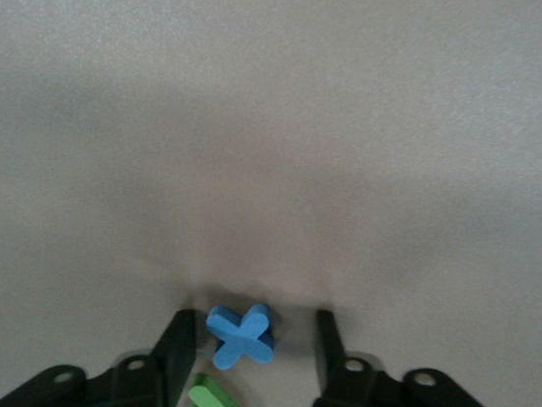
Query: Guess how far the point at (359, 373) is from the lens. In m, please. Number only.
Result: 0.112
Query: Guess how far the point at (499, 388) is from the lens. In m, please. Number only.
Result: 0.158
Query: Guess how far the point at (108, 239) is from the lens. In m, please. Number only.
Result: 0.149
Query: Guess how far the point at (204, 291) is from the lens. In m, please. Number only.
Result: 0.152
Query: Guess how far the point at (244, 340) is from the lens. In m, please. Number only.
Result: 0.147
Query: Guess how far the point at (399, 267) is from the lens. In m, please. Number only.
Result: 0.147
